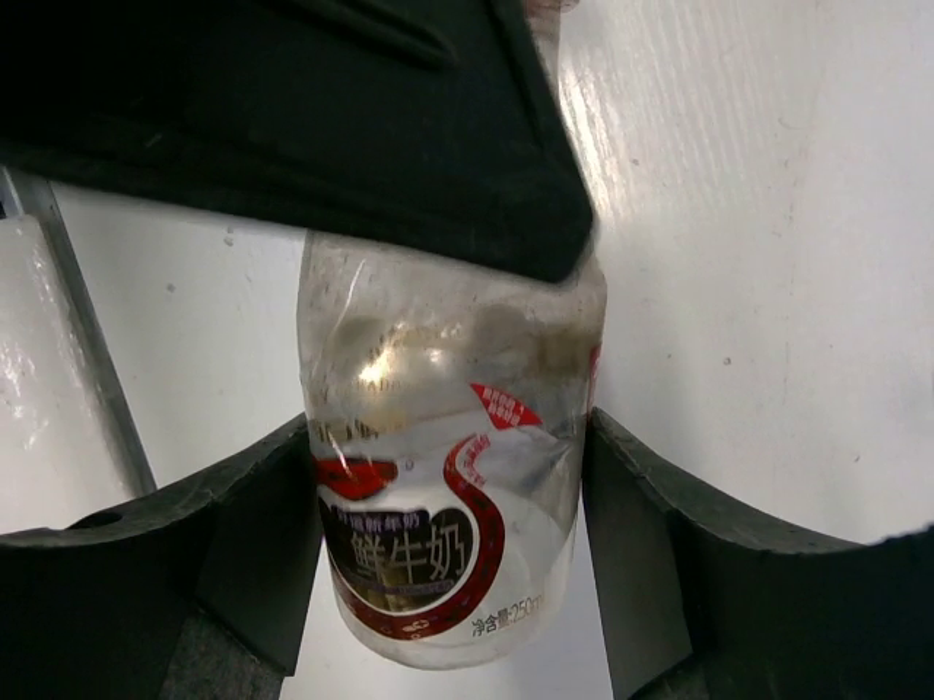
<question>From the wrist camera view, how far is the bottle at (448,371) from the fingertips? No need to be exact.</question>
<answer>From the fingertips, the distance to the bottle at (448,371) comes to 5 centimetres.</answer>
